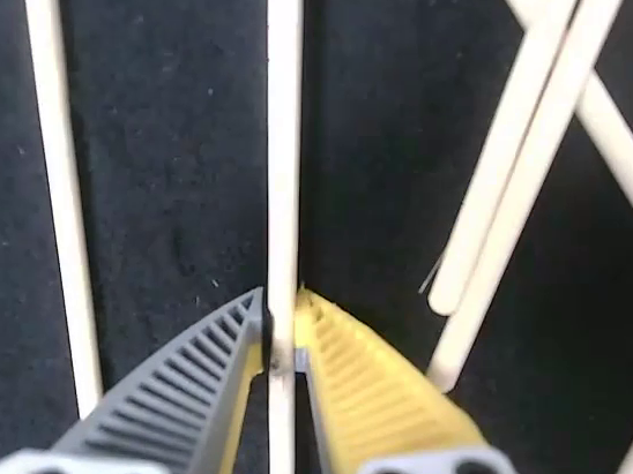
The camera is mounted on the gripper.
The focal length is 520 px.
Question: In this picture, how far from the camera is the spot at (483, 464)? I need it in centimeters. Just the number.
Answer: 7.8

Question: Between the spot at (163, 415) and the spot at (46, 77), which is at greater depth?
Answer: spot at (46, 77)

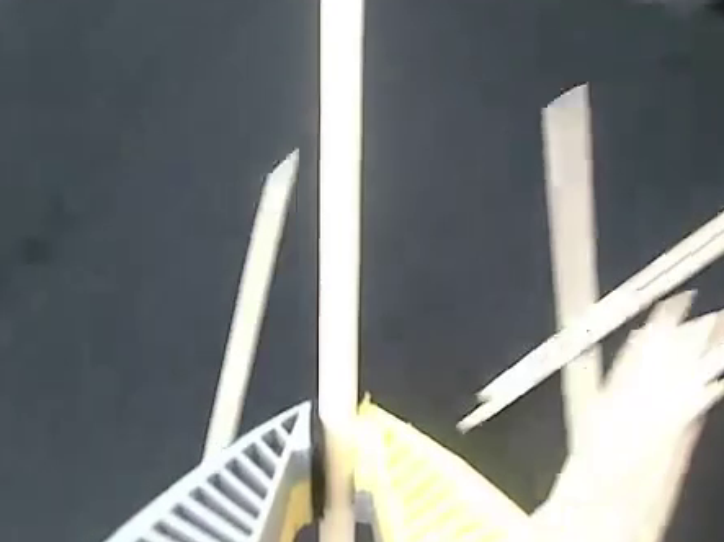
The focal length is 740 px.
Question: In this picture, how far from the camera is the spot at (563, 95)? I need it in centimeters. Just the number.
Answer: 40.8

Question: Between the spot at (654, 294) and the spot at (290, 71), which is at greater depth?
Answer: spot at (290, 71)

